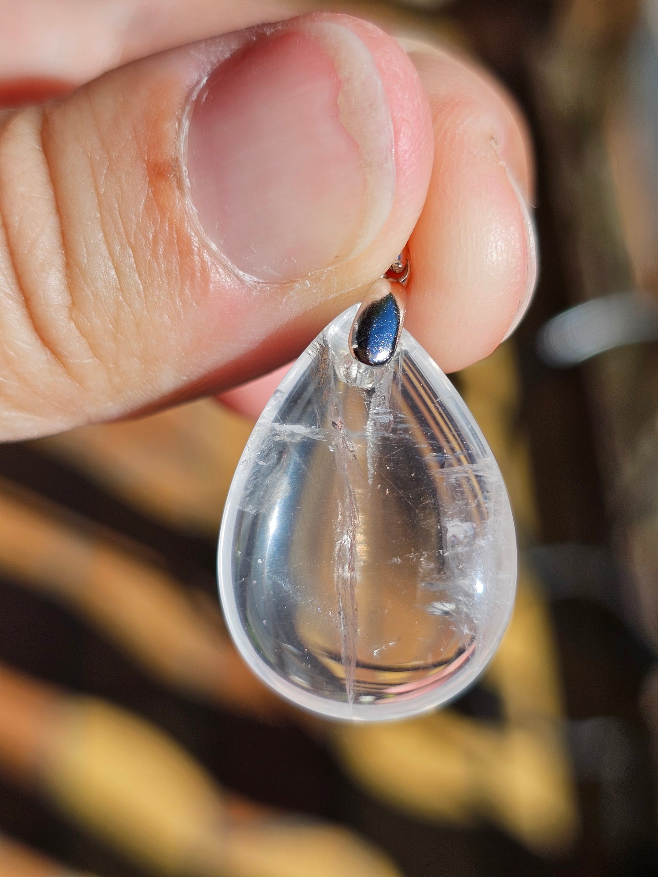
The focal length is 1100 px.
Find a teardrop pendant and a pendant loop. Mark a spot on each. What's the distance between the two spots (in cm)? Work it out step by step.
Teardrop pendant: pixel (366, 538), depth ≈ 6.0 cm
Pendant loop: pixel (381, 316), depth ≈ 6.0 cm
Offset across the image ≈ 1.2 cm
Depth offset = 6.0 - 6.0 = 0.0 cm
Straight-line distance = √(offset across the image² + depth offset²) = √(1.2² + 0.0²) = 1.2 cm
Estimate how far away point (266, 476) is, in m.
0.059
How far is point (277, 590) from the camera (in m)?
0.059
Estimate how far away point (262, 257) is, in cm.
6.1
